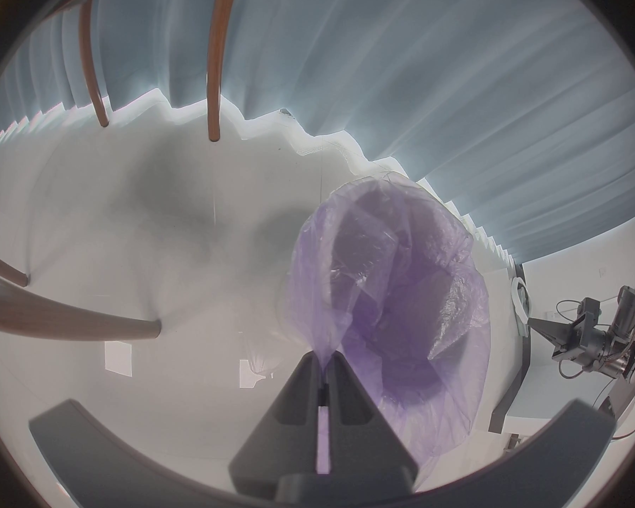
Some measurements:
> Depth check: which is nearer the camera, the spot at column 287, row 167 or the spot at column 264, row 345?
the spot at column 264, row 345
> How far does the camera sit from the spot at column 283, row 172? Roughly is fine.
42 cm
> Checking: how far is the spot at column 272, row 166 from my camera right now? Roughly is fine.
41 cm
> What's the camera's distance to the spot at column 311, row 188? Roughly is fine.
44 cm
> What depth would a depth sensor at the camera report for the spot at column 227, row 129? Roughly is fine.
39 cm
